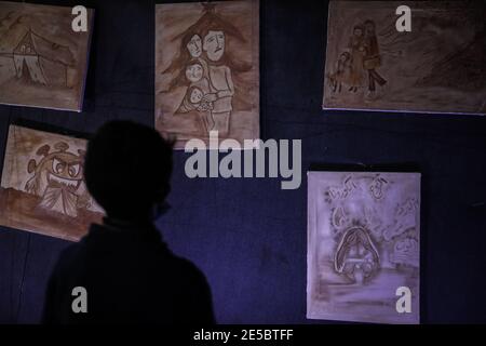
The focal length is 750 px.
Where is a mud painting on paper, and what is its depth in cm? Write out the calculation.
Pixel: (363, 245)
Edge pixels: (361, 321), (365, 173)
Apparent span = √((365 − 361)² + (321 − 173)²) = 148 px
True span ≈ 50.0 cm
Depth = focal length × true span ÷ apparent span = 750 × 50.0 ÷ 148 = 253.4 cm
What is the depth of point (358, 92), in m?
2.50
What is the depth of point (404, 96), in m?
2.48
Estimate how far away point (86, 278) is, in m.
1.74
